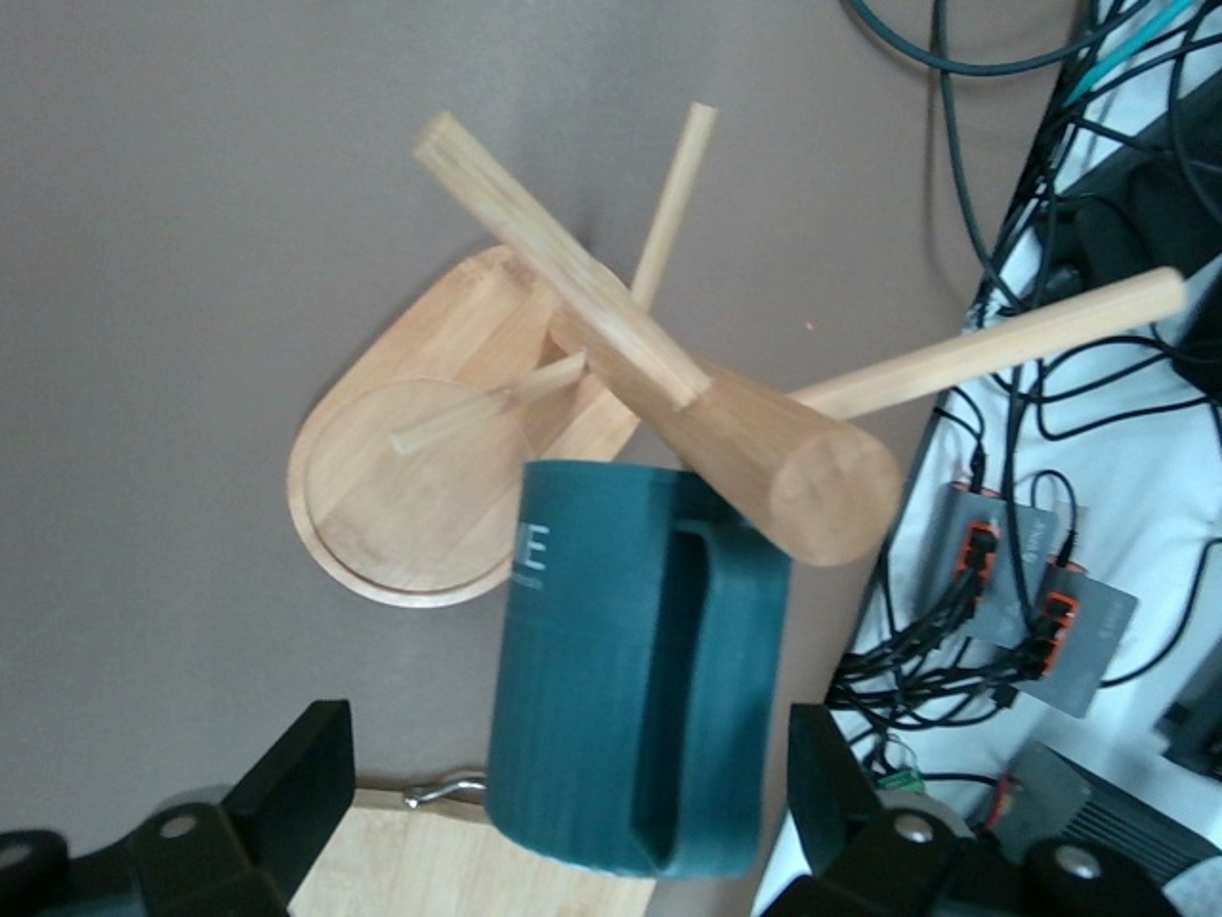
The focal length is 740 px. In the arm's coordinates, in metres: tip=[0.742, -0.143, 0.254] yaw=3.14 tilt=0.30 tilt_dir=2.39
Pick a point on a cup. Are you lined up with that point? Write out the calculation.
Cup: pixel (638, 669)
Where the gripper would land: (562, 716)
Offset right in the picture ≈ 0.018 m
Offset up in the picture ≈ 0.013 m
Picture right, in the arm's axes = (cos(yaw), sin(yaw)) = (cos(3.14), sin(3.14)) = (-1.000, 0.002)
Picture up, in the arm's axes = (-sin(yaw), cos(yaw)) = (-0.002, -1.000)
Move = offset right · picture right + offset up · picture up = 0.018 · (-1.000, 0.002) + 0.013 · (-0.002, -1.000) = (-0.018, -0.013) m
New position = tip + move = (0.742, -0.143) + (-0.018, -0.013) = (0.724, -0.156) m
Distance to move = √((-0.018)² + (-0.013)²) = 0.022 m
Lined up (within 0.02 m)? 0.022 ≥ 0.02, so no
